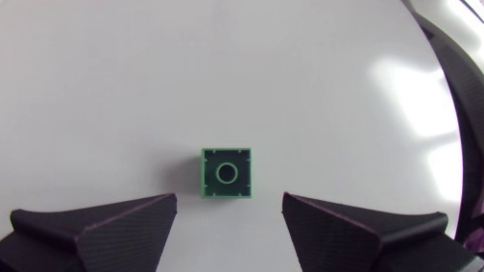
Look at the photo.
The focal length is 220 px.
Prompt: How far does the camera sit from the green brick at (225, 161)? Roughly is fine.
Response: It's 14 centimeters away.

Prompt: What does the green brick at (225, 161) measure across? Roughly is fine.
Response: Approximately 3 centimeters.

